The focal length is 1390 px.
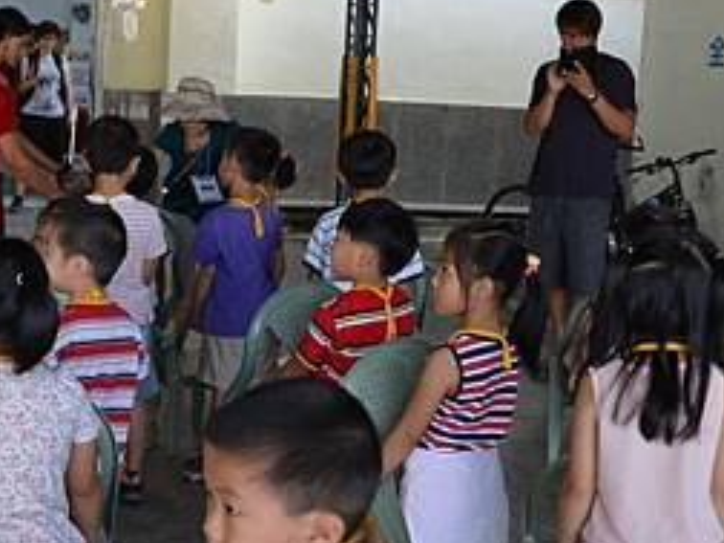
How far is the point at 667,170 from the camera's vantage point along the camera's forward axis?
34.6 ft

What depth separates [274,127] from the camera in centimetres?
1333

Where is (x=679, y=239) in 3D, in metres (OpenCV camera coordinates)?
(0.62, -0.06, 2.77)

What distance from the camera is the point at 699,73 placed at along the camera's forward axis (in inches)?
405

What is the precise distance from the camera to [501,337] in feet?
9.89

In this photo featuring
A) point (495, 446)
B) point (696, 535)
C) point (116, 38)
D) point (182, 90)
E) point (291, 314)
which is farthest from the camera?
point (116, 38)

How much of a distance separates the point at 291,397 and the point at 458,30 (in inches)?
496

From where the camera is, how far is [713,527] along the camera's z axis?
2584 millimetres

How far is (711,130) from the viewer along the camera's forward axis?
33.2 ft

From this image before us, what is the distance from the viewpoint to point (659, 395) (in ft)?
8.20

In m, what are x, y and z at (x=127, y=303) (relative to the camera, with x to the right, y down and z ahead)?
(-0.75, 0.10, 4.42)

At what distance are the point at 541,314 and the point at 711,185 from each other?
7.05 m

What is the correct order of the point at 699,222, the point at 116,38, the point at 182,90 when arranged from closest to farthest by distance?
the point at 182,90 < the point at 699,222 < the point at 116,38

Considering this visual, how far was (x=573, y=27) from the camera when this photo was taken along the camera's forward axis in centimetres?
576

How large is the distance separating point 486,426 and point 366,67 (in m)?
6.07

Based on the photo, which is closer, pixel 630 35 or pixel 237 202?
pixel 237 202

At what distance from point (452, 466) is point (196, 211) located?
2.91 m

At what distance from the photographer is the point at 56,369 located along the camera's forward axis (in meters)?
2.52

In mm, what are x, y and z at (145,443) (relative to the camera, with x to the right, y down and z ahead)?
(-807, 642, 5125)

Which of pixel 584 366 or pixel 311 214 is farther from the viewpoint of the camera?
pixel 311 214

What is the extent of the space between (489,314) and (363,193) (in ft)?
4.76

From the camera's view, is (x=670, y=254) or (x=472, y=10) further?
(x=472, y=10)

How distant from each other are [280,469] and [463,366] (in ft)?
4.53
